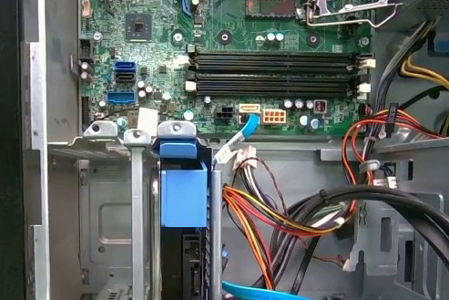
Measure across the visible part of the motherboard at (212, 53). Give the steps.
True size ≈ 23.6 cm
Edge pixels: (80, 53), (369, 53)
Size in the image = 369 - 80 = 289 px
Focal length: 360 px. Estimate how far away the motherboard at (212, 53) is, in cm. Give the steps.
Depth = focal length × true size / size in the image = 360 × 23.6 / 289 = 29.4 cm
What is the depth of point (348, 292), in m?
0.328
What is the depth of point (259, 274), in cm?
32.3
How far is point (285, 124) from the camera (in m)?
0.304
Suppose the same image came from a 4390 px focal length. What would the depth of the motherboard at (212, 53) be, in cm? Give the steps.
Depth = focal length × true size / size in the image = 4390 × 23.6 / 289 = 358.5 cm
